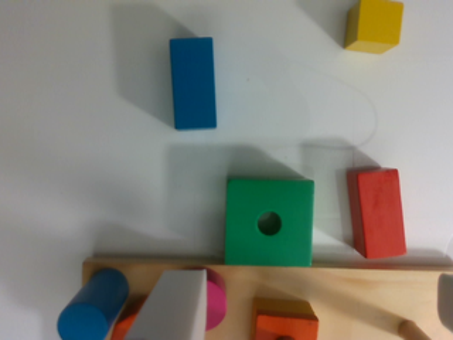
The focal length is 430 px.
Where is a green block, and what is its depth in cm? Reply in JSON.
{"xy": [251, 245], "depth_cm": 29.7}
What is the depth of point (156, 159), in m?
0.322
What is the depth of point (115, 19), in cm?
31.6
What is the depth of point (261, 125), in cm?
32.2
